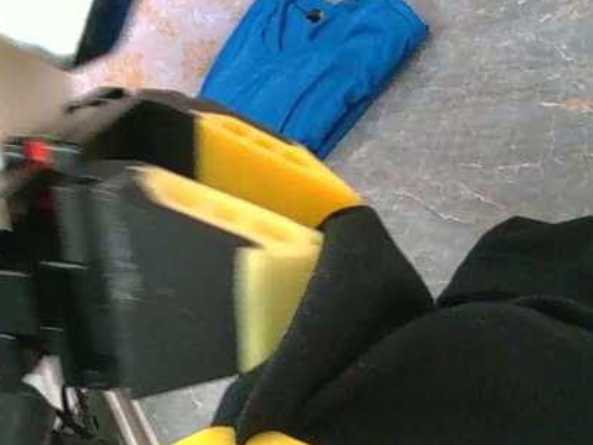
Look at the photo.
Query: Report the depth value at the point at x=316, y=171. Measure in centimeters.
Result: 19.7
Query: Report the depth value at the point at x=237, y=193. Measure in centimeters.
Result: 19.3
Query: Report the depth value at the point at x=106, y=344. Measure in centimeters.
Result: 14.7
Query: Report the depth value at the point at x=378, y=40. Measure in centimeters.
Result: 50.4
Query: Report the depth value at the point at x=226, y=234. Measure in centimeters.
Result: 13.3
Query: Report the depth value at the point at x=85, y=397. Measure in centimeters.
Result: 52.8
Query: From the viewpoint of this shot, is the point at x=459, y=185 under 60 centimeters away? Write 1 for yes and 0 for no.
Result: 1
